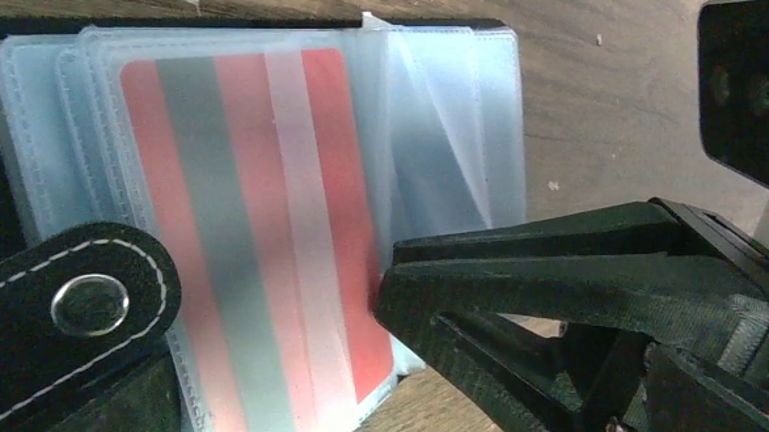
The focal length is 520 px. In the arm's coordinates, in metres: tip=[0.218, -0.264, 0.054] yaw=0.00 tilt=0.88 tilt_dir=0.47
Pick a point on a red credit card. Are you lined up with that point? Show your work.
Red credit card: pixel (252, 206)
Where the gripper would land, going straight down: (313, 341)
Offset right in the picture ≈ -0.014 m
Offset up in the picture ≈ 0.032 m
Picture right, in the arm's axes = (cos(yaw), sin(yaw)) = (cos(0.00), sin(0.00)) = (1.000, 0.000)
Picture up, in the arm's axes = (-sin(yaw), cos(yaw)) = (0.000, 1.000)
Move = offset right × picture right + offset up × picture up = -0.014 × (1.000, 0.000) + 0.032 × (0.000, 1.000) = (-0.014, 0.032) m
New position = tip + move = (0.218, -0.264) + (-0.014, 0.032) = (0.204, -0.232) m
Length of the move = √((-0.014)² + 0.032²) = 0.035 m
Lined up (within 0.02 m)? 0.035 ≥ 0.02, so no
